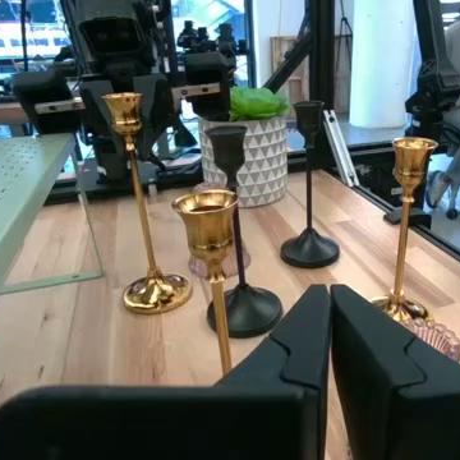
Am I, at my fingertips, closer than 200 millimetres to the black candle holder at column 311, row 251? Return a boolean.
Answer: false
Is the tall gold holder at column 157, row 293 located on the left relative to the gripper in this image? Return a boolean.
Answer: true
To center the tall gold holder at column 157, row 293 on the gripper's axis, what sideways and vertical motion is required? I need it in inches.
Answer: left by 6 inches, down by 5 inches
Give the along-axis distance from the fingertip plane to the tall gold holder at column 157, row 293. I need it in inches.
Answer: around 10 inches
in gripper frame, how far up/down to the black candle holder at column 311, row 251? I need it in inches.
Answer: down by 5 inches
